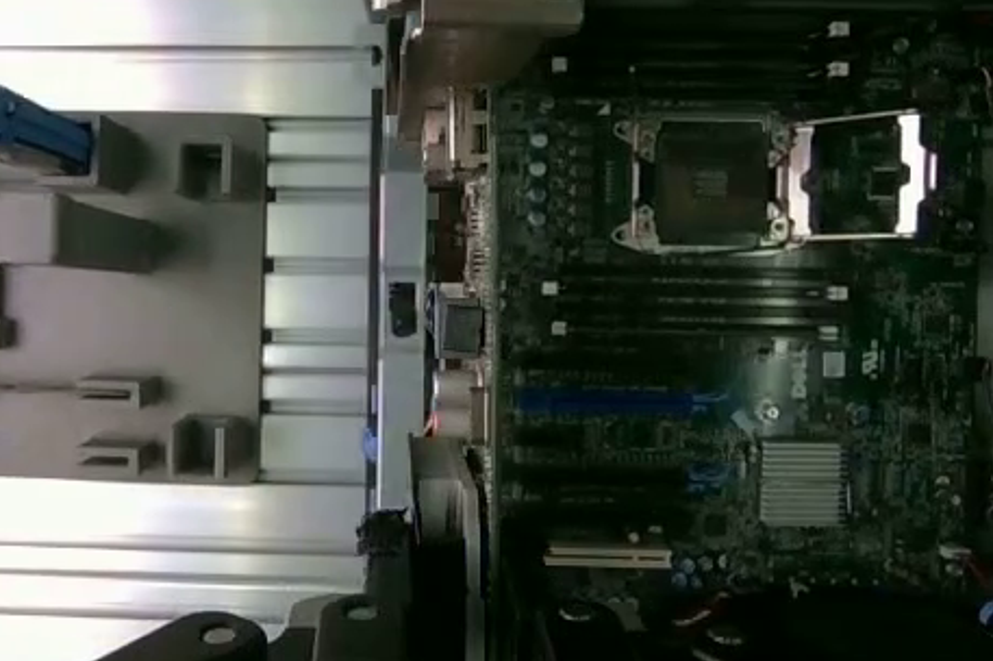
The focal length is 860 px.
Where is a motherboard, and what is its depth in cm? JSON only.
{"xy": [737, 370], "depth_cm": 45.5}
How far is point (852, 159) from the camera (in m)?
0.452
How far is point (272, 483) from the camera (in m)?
0.485
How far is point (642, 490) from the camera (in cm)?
45.8
